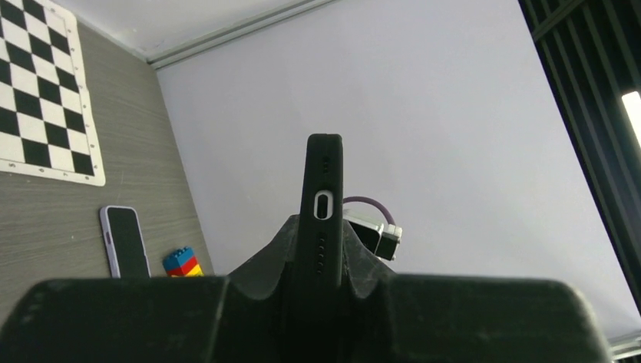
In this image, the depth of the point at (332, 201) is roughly four inches.
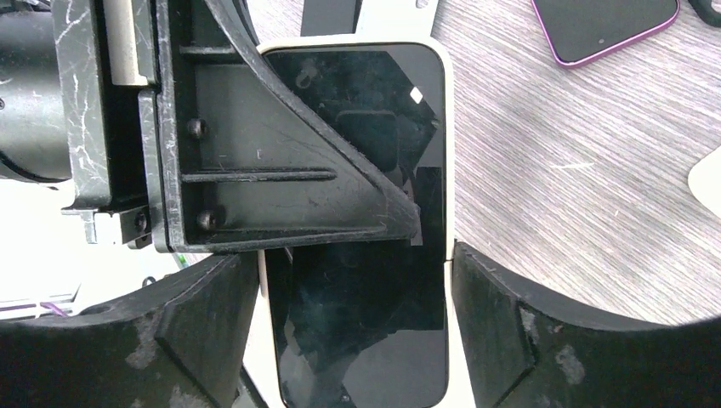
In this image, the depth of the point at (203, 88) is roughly four inches.
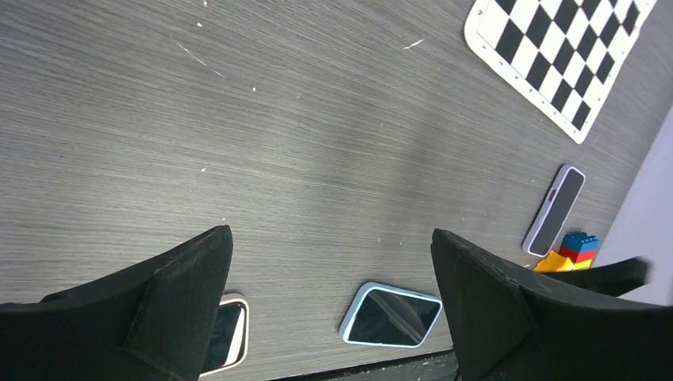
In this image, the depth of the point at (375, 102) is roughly thirteen inches.
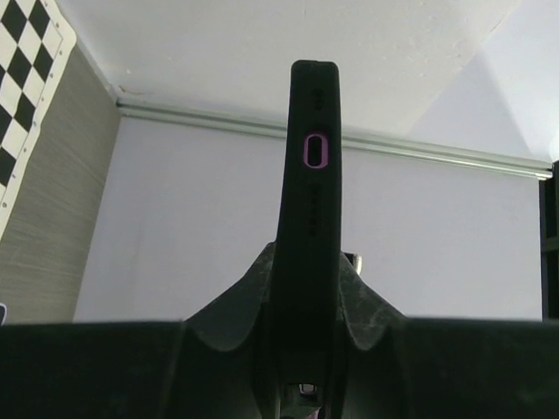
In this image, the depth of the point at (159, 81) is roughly thirty-one inches.
